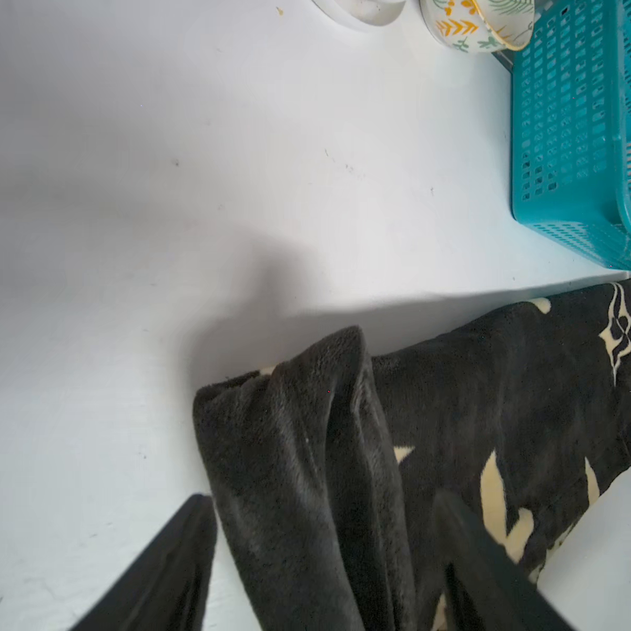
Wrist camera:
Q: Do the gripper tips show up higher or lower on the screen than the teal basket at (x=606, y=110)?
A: Lower.
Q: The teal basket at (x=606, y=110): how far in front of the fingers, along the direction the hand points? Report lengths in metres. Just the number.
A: 0.27
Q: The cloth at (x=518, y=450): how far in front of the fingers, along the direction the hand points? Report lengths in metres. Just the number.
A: 0.17
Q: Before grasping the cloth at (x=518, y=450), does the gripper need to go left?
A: No.
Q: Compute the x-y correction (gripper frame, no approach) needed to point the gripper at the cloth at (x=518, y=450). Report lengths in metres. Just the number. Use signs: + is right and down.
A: +0.17, +0.17
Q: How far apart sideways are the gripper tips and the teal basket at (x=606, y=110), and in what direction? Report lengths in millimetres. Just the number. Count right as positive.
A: +228
